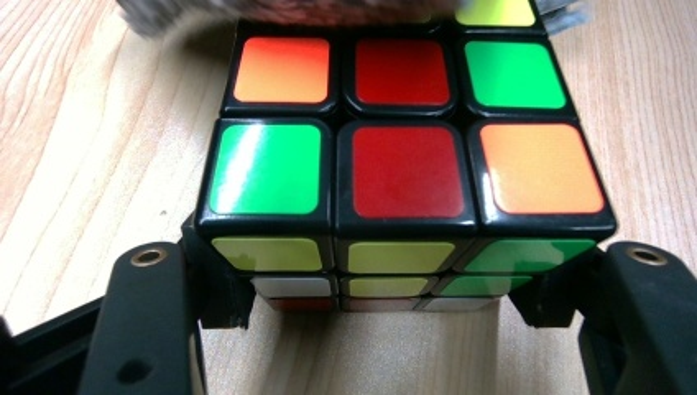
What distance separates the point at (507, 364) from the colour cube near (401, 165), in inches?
The real-world distance between the point at (507, 364) and the colour cube near (401, 165) is approximately 2.6 in.
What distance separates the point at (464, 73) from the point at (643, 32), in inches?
The real-world distance between the point at (464, 73) and the point at (643, 32) is approximately 5.5 in.
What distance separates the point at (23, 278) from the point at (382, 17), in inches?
The real-world distance between the point at (23, 278) and the point at (382, 17) is approximately 4.6 in.
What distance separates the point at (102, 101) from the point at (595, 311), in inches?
The real-world distance between the point at (102, 101) and the point at (595, 311) is approximately 6.3 in.
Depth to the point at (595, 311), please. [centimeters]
Measured from the camera, the point at (595, 311) is 6.4 cm away.
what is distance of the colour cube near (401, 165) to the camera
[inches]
The depth of the colour cube near (401, 165) is 2.3 in.
